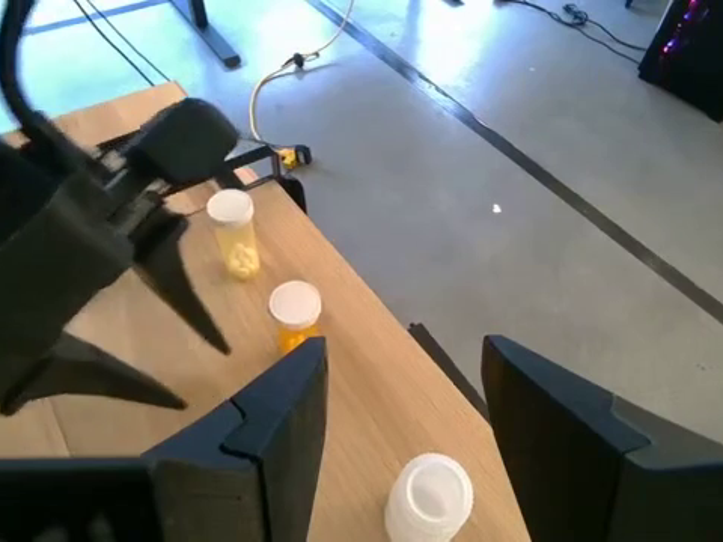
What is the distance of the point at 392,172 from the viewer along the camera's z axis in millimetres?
1913

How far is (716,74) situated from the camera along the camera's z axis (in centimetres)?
218.9

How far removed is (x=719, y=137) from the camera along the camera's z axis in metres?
2.151

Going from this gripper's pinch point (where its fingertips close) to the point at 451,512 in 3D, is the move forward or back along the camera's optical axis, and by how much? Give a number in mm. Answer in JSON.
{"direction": "forward", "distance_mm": 87}

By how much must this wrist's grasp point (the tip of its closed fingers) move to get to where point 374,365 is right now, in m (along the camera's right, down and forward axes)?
(-0.003, 0.040, 0.195)

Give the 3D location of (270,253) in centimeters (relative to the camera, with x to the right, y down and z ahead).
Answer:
(-6.6, -1.3, 35.4)

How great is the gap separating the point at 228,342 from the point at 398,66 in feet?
7.690

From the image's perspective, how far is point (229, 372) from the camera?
29.7 cm

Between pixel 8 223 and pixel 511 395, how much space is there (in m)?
0.157

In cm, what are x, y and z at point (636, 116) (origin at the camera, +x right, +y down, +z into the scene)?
(127.4, -71.6, 222.3)

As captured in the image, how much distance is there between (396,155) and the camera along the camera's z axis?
1.978m

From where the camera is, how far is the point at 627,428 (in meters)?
0.064

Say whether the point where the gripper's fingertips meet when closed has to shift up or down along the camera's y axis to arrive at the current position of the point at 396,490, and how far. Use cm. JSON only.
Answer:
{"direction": "down", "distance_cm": 7.8}

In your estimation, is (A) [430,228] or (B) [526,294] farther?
(A) [430,228]

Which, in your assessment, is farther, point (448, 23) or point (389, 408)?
point (448, 23)

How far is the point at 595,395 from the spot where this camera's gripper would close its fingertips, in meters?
0.042

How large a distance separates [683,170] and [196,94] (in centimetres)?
211.7

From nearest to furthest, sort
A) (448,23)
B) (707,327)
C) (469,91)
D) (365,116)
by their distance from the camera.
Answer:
(707,327) → (365,116) → (469,91) → (448,23)

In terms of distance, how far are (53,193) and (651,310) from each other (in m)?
1.754

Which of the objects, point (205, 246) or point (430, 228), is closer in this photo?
point (205, 246)

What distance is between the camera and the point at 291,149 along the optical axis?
192.2 cm

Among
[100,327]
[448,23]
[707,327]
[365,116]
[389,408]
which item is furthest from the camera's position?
[448,23]

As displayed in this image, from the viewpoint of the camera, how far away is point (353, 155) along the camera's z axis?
6.447 feet

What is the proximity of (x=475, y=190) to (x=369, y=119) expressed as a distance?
584 millimetres

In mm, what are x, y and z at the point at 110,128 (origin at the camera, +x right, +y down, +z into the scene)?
(-331, -188, 641)

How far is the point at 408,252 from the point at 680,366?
89.8 centimetres

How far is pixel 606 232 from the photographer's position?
176.9cm
